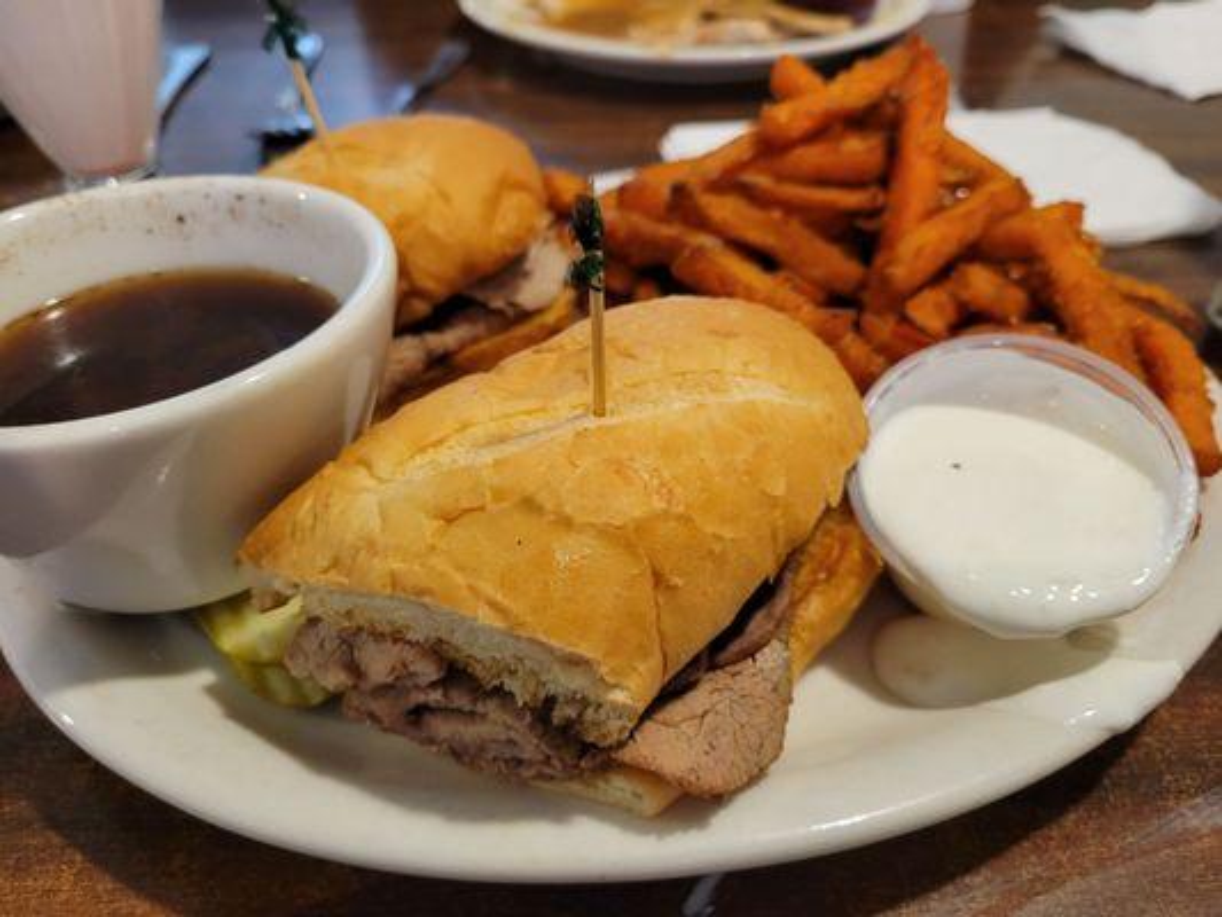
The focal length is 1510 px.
Width-wise, the white ramekin @ (x=1019, y=395) comes in at 7 cm.
From the image, the width of the french dip sandwich @ (x=590, y=555) is estimated at 9 cm.
The picture puts the white ramekin @ (x=1019, y=395) at a depth of 35 cm.
The breadth of the sweet potato fry @ (x=918, y=150) is about 1 cm.
Between the sweet potato fry @ (x=918, y=150) and the pickle slice @ (x=260, y=647), the one closer to the camera is the pickle slice.
